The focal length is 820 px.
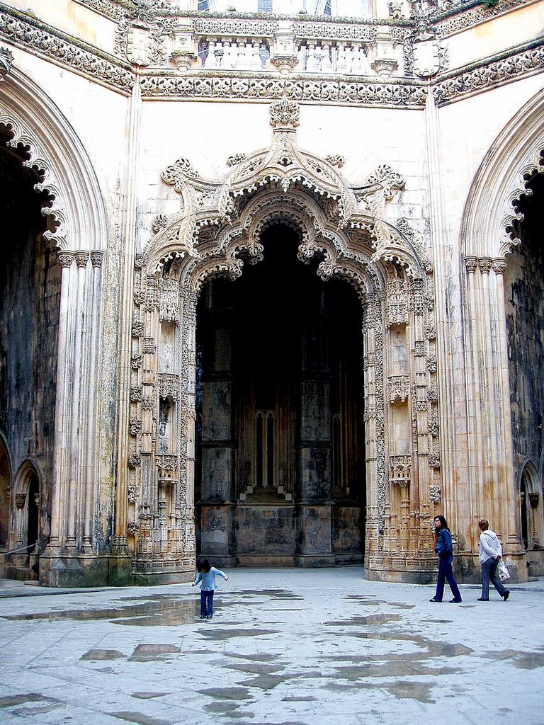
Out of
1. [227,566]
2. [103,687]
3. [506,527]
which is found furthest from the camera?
[227,566]

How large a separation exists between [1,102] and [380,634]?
12626 millimetres

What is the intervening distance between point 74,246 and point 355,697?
12.7 metres

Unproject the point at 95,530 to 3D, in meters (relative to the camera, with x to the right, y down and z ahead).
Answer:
(-3.50, 3.34, 16.30)

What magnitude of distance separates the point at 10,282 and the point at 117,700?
1600 centimetres

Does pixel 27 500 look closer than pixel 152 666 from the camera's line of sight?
No

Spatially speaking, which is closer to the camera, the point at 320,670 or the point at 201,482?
the point at 320,670

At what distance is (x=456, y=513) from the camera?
16891 mm

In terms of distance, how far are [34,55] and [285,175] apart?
5769 millimetres

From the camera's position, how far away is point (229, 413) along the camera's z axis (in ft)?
77.6

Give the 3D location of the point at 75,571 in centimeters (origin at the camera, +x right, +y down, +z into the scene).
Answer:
(-382, 405, 1597)

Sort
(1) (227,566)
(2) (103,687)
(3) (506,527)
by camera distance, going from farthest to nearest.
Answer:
(1) (227,566), (3) (506,527), (2) (103,687)

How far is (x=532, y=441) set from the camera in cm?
1988

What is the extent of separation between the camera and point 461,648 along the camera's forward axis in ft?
28.4

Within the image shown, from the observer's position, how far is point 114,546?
16.5 m

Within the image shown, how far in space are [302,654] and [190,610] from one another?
4302 millimetres

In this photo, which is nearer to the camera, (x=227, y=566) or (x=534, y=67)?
(x=534, y=67)

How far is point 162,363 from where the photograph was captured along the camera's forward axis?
1783 cm

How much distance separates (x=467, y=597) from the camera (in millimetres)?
14461

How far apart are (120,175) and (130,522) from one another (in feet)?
24.5

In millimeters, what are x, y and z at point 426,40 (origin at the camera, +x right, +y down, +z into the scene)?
(3570, -7477, 19047)

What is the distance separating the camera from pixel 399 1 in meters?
20.2

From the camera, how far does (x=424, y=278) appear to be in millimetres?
18000
